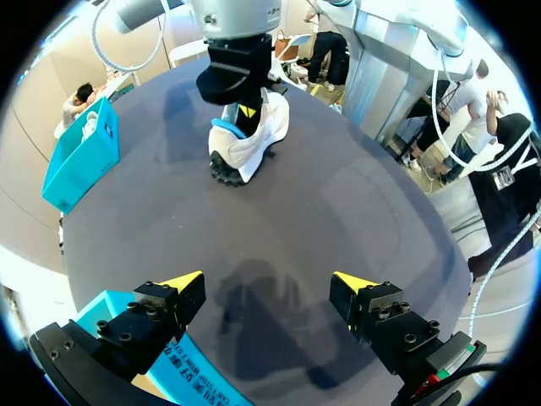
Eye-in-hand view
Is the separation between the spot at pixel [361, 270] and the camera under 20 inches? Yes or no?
Yes
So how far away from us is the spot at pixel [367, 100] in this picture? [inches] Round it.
About 23 inches
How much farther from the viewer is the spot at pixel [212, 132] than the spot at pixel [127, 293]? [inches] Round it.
About 4 inches
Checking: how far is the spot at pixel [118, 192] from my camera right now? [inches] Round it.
About 13 inches
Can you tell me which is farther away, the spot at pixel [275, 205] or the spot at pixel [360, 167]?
The spot at pixel [360, 167]
